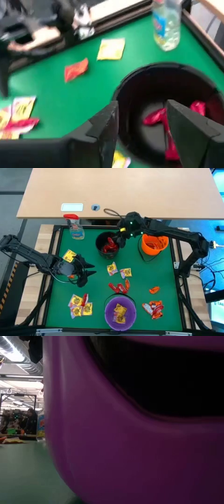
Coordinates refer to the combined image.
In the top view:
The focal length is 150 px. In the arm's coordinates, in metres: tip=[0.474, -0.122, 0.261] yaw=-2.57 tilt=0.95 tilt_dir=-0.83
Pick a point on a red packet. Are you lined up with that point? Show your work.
Red packet: at (156, 116)
Going straight down, the gripper lands at: (159, 154)
Offset right in the picture ≈ 0.001 m
Offset up in the picture ≈ 0.074 m
Picture right, in the arm's axes = (cos(yaw), sin(yaw)) = (cos(-2.57), sin(-2.57)) = (-0.841, -0.541)
Picture up, in the arm's axes = (-sin(yaw), cos(yaw)) = (0.541, -0.841)
Move = offset right * picture right + offset up * picture up = 0.001 * (-0.841, -0.541) + 0.074 * (0.541, -0.841) = (0.039, -0.063) m
New position = tip + move = (0.474, -0.122) + (0.039, -0.063) = (0.513, -0.185) m
Distance to move = sqrt(0.039^2 + (-0.063)^2) = 0.074 m
Lined up (within 0.02 m)? 0.074 >= 0.02, so no
